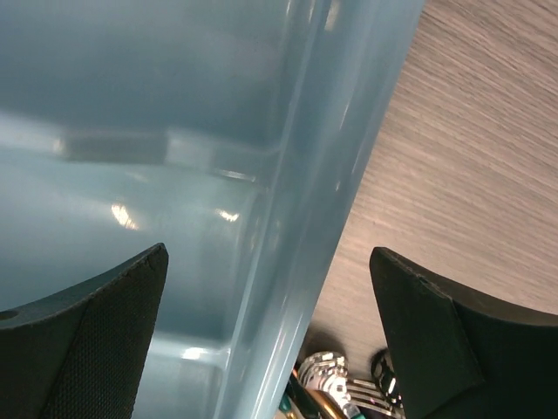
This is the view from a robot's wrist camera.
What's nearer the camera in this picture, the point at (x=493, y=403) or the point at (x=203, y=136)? The point at (x=493, y=403).
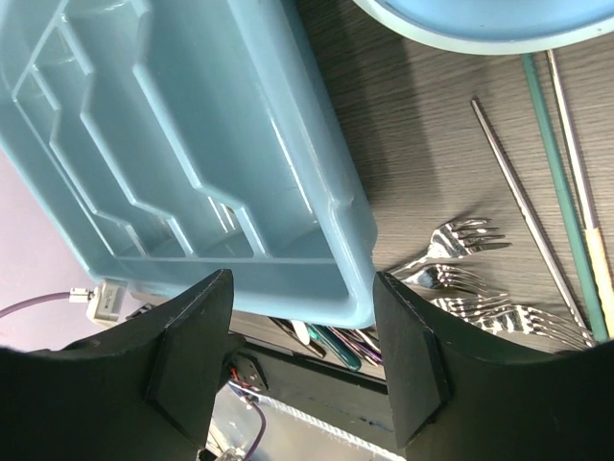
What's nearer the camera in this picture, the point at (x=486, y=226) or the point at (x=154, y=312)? The point at (x=154, y=312).
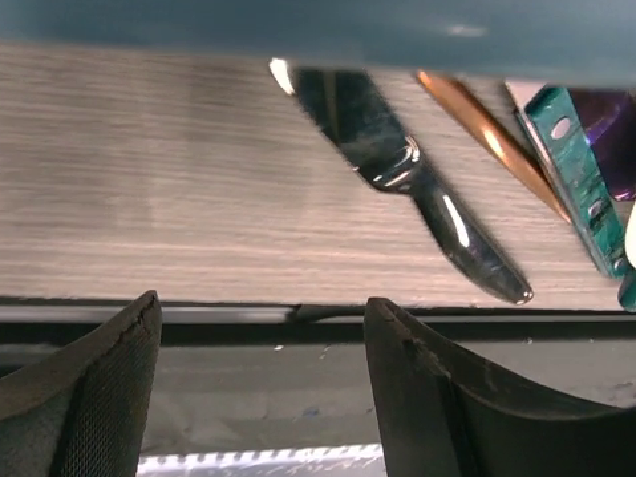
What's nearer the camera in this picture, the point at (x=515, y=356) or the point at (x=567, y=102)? The point at (x=567, y=102).
